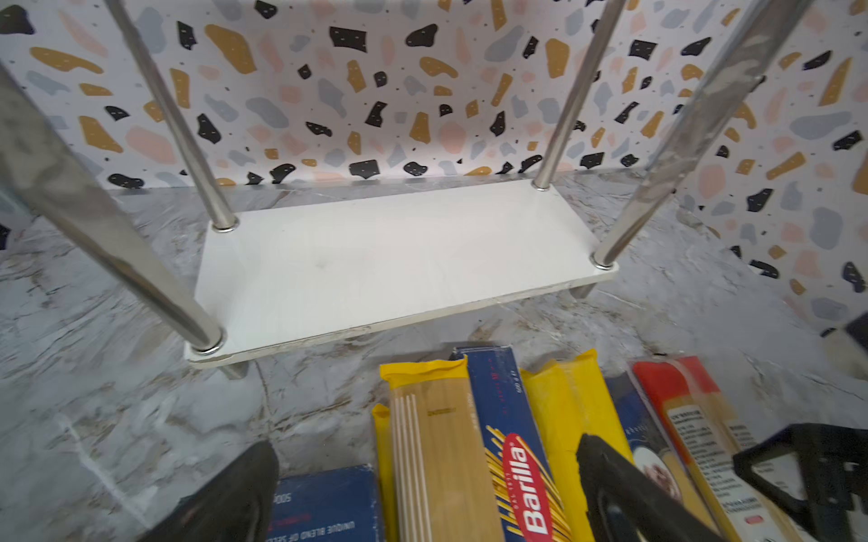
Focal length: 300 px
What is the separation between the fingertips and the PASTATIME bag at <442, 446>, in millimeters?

189

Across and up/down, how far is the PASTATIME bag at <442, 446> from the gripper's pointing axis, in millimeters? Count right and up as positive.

(12, -151)

